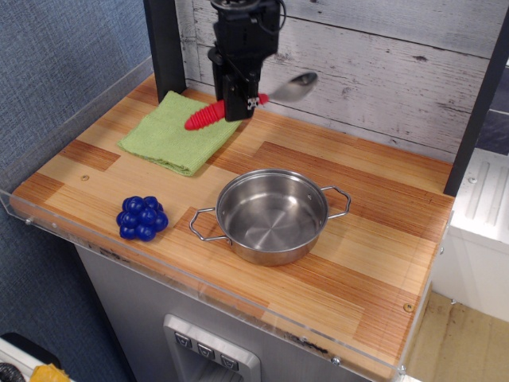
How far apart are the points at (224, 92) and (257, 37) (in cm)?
5.5
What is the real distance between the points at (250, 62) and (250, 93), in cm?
2.7
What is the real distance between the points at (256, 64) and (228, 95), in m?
0.038
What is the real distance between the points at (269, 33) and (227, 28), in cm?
3.7
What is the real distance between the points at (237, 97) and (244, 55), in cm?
3.6
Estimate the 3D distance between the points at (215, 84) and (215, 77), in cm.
1.0
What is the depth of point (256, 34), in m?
0.401
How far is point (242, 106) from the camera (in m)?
0.442
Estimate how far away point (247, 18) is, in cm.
38.8
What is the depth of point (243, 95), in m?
0.404
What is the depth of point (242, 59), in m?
0.405
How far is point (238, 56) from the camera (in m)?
0.408
